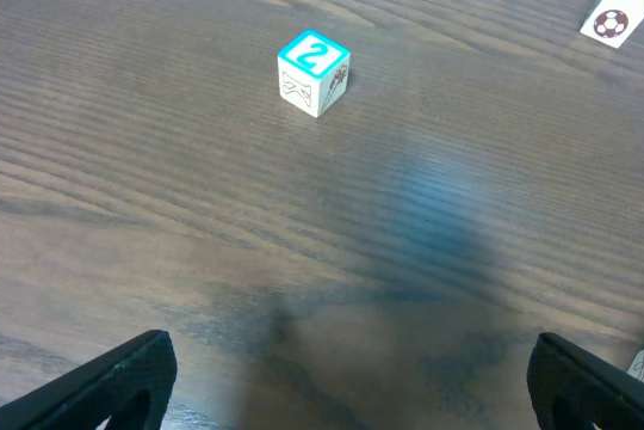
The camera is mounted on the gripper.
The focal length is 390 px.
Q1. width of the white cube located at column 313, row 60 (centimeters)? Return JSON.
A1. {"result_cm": 4.3}

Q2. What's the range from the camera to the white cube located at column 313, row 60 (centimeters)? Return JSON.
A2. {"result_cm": 20.6}

